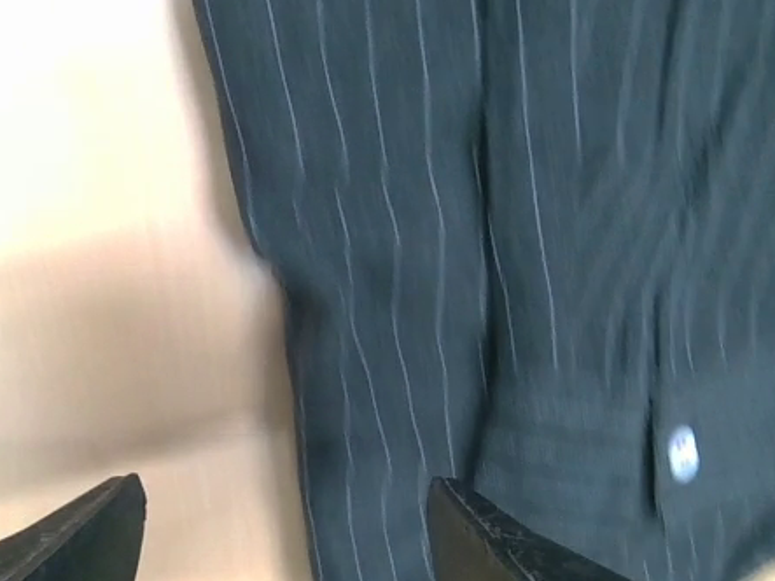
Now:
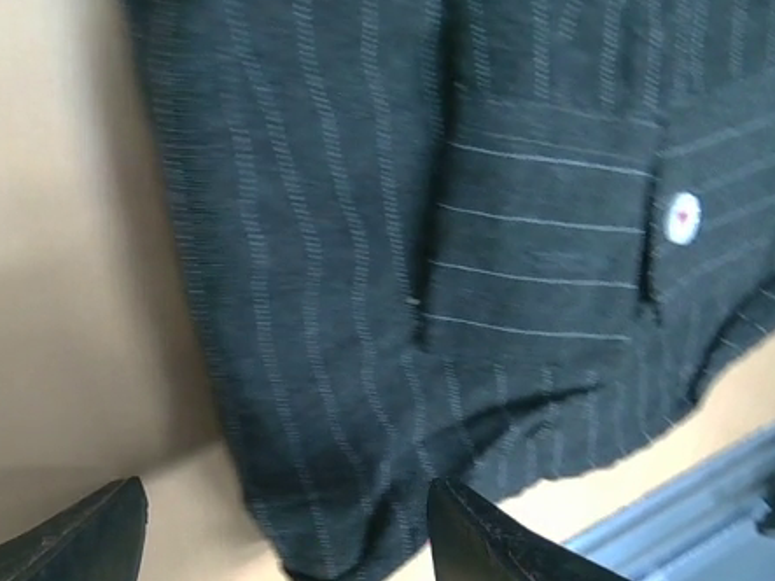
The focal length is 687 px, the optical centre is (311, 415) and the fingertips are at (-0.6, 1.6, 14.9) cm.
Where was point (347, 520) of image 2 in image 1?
out of view
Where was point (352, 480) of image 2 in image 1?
out of view
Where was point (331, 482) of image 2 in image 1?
out of view
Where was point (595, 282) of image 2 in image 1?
[599, 506]
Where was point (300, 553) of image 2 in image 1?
out of view
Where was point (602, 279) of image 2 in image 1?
[606, 503]
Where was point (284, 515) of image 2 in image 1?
out of view
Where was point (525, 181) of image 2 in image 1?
[542, 433]
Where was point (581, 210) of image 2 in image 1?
[587, 453]
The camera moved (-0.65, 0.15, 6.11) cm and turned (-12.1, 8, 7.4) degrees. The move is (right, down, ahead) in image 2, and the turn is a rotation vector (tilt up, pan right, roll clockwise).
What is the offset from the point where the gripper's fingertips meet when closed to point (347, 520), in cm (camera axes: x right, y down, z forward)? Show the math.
Same point in image 1: out of view, so can't triangulate
Depth ≈ 17.1 cm
Right of the camera = (x - centre x) * depth / focal length = (347 - 311) * 17.1 / 687 = 0.9 cm
Down from the camera = (y - centre y) * depth / focal length = (520 - 415) * 17.1 / 687 = 2.6 cm
From the fingertips = (right, down, depth) - fingertips = (0.9, 2.6, 17.1) - (-0.6, 1.6, 14.9) = (1.5, 1.0, 2.2) cm
Would the fingertips close on that exact spot? no
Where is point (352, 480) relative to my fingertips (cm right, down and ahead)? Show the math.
Same point in image 1: out of view, so can't triangulate
Depth ≈ 16.5 cm
Right of the camera = (x - centre x) * depth / focal length = (352 - 311) * 16.5 / 687 = 1.0 cm
Down from the camera = (y - centre y) * depth / focal length = (480 - 415) * 16.5 / 687 = 1.6 cm
From the fingertips = (right, down, depth) - fingertips = (1.0, 1.6, 16.5) - (-0.6, 1.6, 14.9) = (1.6, 0.0, 1.6) cm
Would the fingertips close on that exact spot? maybe
